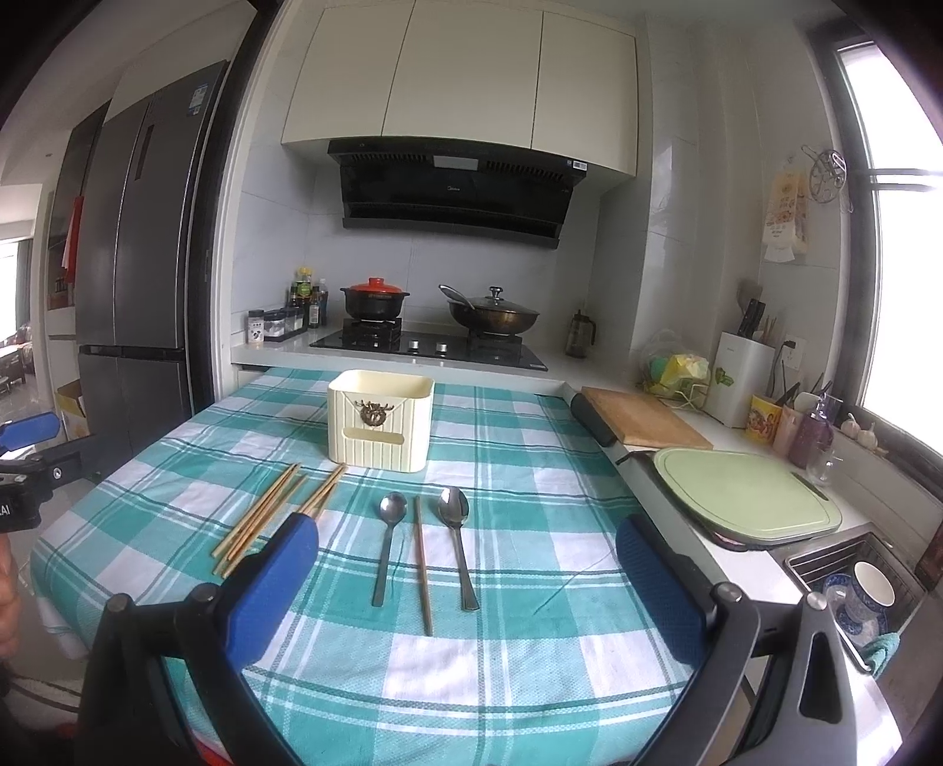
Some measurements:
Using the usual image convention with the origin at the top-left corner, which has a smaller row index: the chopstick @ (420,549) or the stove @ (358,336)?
The stove
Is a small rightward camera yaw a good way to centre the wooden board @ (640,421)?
Yes
